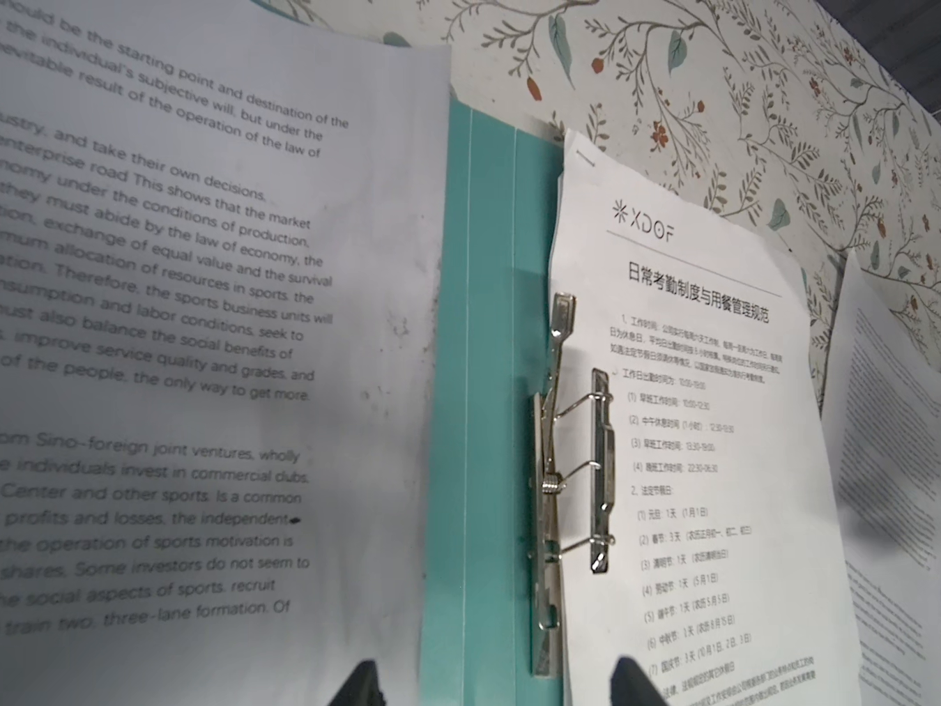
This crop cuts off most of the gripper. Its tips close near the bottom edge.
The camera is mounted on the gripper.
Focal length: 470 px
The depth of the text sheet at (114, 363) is 12cm.
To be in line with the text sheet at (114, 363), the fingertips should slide 9cm to the left.
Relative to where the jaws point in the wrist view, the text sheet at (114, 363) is 5cm up.
